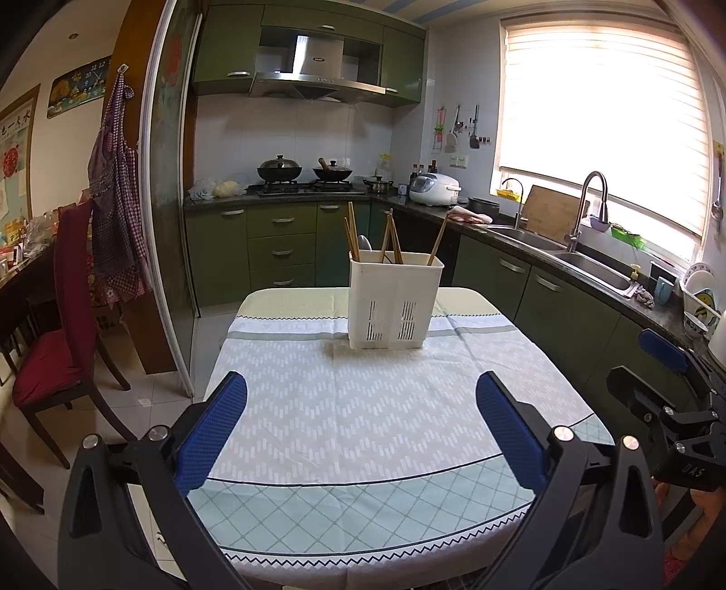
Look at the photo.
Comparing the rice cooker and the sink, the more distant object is the rice cooker.
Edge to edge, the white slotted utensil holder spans 0.14 m.
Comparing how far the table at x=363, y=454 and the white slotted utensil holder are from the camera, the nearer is the table.
